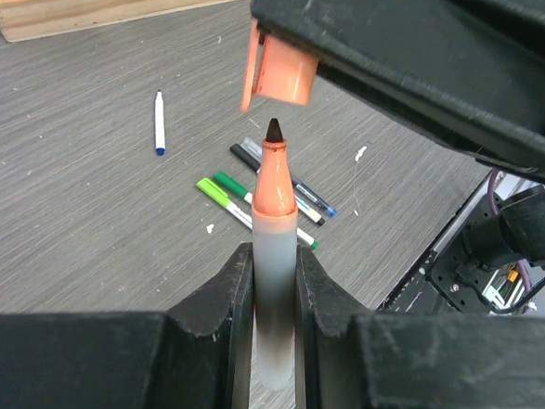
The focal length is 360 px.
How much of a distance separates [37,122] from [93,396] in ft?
1.415

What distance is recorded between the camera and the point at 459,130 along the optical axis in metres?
0.085

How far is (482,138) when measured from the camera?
82 millimetres

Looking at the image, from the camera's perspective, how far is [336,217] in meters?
0.445

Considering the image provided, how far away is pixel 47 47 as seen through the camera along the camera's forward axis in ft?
1.369

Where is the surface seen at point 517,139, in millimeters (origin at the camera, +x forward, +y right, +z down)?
(75, 51, -14)

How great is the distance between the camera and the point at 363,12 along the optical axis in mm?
80

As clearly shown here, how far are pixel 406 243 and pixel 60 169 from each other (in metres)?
0.406

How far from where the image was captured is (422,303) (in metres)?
0.434

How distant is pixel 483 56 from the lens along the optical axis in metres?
0.082

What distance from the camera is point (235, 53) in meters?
0.500

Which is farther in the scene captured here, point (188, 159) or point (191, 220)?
point (188, 159)

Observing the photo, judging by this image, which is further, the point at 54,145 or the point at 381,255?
the point at 381,255

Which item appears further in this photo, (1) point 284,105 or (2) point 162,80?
(1) point 284,105

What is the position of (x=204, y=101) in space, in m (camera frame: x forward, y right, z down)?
(0.454, -0.084, -0.128)

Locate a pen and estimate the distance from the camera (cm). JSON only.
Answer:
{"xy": [275, 231], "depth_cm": 10.9}

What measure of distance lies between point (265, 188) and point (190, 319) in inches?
1.79

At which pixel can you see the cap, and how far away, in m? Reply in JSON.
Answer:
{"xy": [281, 70], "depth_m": 0.089}

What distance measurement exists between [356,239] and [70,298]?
31.2 centimetres
